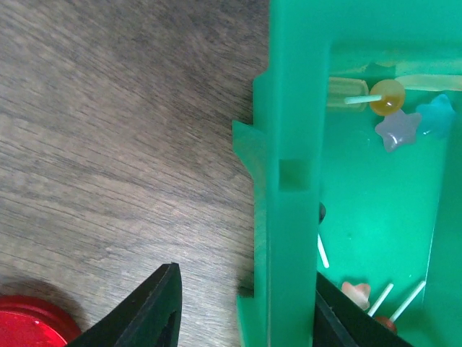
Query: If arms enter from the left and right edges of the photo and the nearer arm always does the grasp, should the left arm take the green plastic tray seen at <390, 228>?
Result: No.
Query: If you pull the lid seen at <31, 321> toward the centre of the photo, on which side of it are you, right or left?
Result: Right.
